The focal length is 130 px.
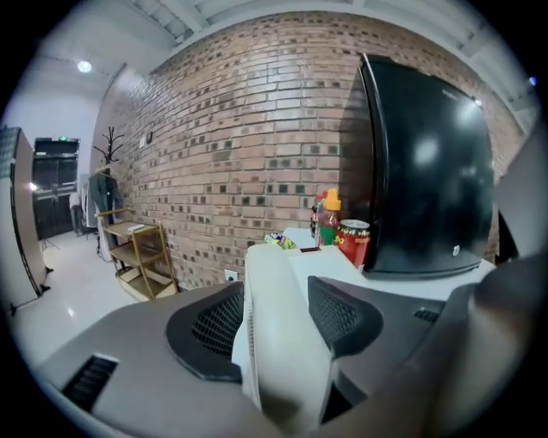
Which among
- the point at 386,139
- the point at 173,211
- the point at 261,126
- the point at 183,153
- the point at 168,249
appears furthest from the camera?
the point at 168,249

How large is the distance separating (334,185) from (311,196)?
0.117 m

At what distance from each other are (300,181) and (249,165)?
26.0 cm

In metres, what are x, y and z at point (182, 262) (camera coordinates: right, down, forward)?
(-0.725, 0.342, 0.880)

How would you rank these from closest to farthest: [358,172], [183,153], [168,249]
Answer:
[358,172] → [183,153] → [168,249]

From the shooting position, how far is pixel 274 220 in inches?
25.15

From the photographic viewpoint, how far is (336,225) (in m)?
0.267

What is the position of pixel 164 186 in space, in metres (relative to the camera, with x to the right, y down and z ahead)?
(-0.800, -0.237, 0.769)

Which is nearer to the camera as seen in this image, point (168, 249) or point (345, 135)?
point (345, 135)

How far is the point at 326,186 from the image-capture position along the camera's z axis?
549 millimetres

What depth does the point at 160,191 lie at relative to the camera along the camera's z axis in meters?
0.787

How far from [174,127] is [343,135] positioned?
1046mm

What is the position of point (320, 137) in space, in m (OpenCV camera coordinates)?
(0.210, -0.368, 0.507)

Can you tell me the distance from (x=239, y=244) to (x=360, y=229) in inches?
24.90

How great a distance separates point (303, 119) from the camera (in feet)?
1.657

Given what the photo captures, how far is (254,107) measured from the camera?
53.9 cm

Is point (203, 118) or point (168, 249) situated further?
point (168, 249)

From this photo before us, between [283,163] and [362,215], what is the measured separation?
428 mm

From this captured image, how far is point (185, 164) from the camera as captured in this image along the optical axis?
69.3cm

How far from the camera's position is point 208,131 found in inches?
24.33

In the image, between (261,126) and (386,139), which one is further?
(261,126)

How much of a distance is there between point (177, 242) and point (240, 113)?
95.5 centimetres

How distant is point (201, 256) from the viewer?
2.663ft
